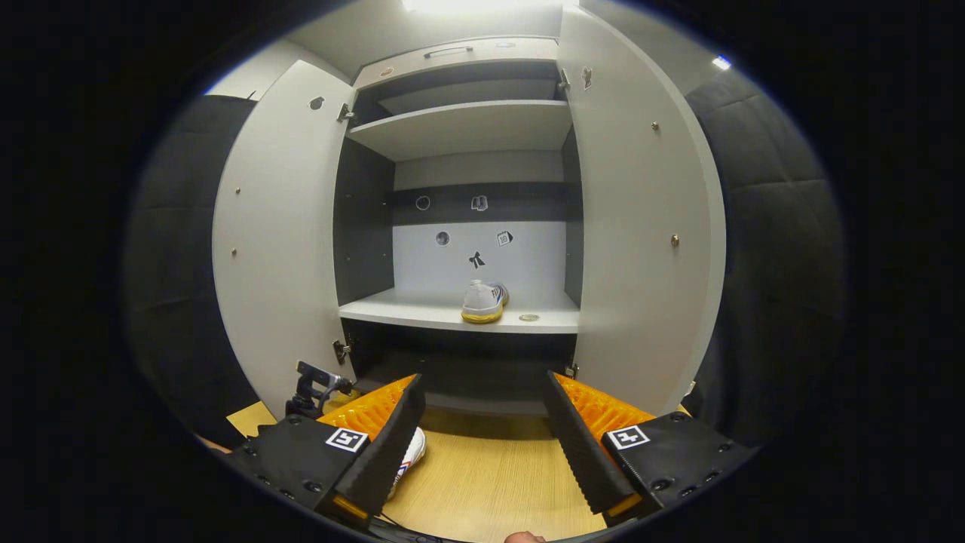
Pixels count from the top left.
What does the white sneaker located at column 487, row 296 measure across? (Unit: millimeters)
66 millimeters

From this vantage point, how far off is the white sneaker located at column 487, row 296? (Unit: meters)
0.379 meters

